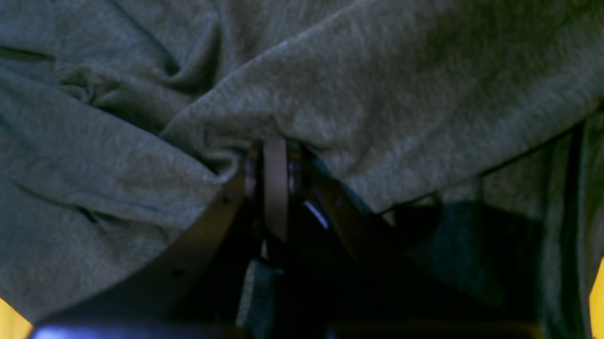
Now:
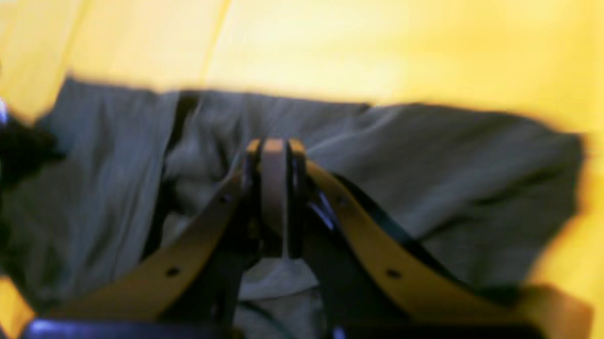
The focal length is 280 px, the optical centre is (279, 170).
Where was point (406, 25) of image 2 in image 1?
out of view
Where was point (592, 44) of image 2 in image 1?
out of view
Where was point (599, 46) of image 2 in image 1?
out of view
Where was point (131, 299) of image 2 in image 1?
on the gripper
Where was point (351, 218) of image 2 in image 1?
on the gripper
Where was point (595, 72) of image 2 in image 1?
out of view
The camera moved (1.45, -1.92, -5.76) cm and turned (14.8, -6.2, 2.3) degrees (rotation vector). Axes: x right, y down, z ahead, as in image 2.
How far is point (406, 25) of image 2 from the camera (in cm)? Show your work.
Same point in image 1: out of view, so can't triangulate
Estimated depth ≈ 17.6 cm
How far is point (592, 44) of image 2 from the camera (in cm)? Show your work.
Same point in image 1: out of view, so can't triangulate
Estimated depth ≈ 13.6 cm
